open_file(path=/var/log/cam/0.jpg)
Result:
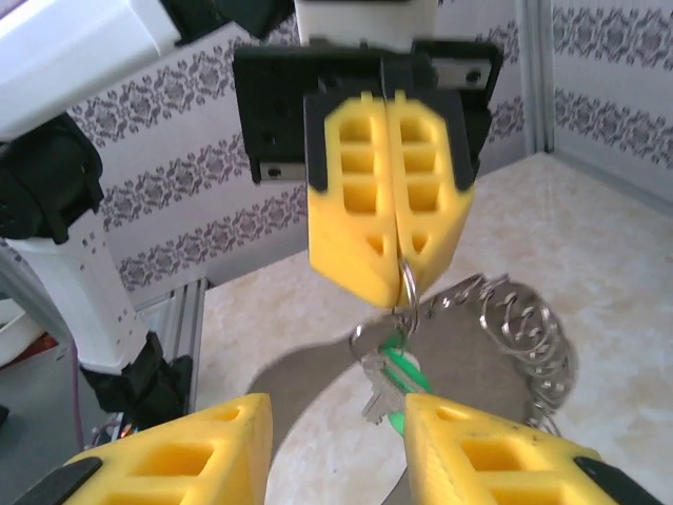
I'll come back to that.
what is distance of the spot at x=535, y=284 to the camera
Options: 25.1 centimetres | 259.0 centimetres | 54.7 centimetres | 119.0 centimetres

54.7 centimetres

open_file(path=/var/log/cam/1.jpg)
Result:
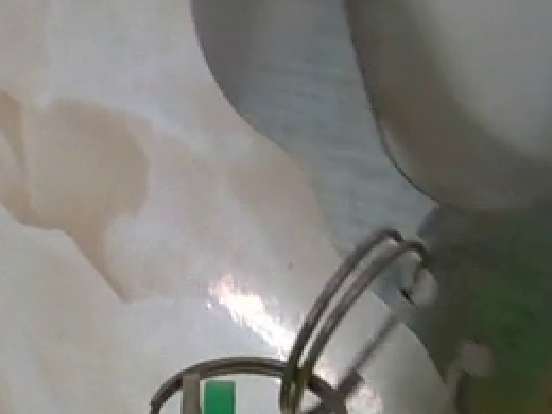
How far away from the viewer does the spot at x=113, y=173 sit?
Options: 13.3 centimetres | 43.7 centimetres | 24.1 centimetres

13.3 centimetres

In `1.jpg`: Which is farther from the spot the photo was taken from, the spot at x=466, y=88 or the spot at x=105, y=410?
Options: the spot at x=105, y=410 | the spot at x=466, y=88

the spot at x=105, y=410

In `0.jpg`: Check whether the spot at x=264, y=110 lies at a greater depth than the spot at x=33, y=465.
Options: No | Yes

No

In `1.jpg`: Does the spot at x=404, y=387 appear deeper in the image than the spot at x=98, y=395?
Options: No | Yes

No

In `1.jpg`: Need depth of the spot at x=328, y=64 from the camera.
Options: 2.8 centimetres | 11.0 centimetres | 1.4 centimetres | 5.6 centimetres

11.0 centimetres

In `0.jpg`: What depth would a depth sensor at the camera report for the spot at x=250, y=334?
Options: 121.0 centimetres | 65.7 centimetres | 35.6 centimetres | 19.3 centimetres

65.7 centimetres

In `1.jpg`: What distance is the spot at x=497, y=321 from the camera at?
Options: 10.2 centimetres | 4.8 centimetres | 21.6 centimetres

10.2 centimetres

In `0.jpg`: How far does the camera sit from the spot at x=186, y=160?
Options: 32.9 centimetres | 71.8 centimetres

71.8 centimetres

